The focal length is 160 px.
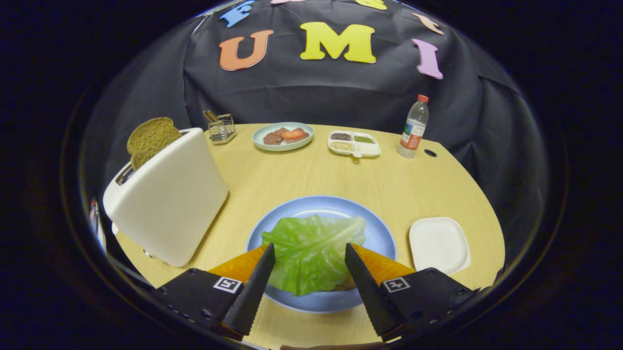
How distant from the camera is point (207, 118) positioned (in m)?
0.377

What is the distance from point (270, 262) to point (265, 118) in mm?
799

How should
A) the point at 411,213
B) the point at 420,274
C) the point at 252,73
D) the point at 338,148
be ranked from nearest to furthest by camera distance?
the point at 420,274 → the point at 411,213 → the point at 338,148 → the point at 252,73

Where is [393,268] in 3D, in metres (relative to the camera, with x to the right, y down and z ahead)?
(0.056, 0.075, 0.084)

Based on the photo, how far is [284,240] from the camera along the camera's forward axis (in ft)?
0.637

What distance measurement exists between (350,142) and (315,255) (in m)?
0.387

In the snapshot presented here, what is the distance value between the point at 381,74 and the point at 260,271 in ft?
2.831

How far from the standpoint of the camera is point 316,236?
0.201m

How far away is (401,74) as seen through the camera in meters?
0.501

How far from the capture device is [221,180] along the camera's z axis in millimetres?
255

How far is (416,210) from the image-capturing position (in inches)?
10.58

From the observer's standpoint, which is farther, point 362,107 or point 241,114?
point 241,114

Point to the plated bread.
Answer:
(346,285)

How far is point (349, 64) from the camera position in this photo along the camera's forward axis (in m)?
0.525

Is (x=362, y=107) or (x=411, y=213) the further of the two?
(x=362, y=107)

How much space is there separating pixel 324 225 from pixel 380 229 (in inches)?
3.24

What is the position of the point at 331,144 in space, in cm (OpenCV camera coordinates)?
(4.5, -11.6, 45.2)

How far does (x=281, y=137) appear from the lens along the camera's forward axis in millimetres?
487
